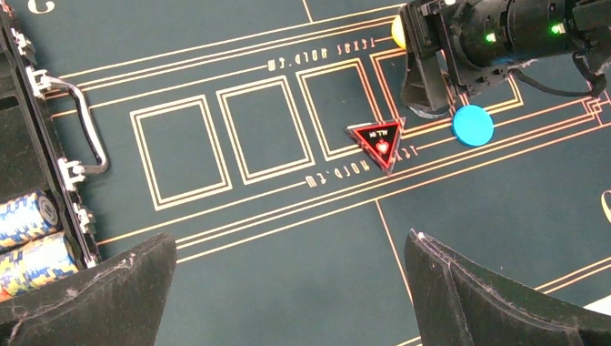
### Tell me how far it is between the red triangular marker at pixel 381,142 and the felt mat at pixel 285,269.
173 millimetres.

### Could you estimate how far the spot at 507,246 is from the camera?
435 millimetres.

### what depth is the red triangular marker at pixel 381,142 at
438 millimetres.

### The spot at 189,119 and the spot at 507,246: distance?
378 millimetres.

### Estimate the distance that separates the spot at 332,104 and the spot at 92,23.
275 millimetres.

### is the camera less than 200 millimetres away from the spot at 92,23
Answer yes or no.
No.

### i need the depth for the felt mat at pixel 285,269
397 millimetres.

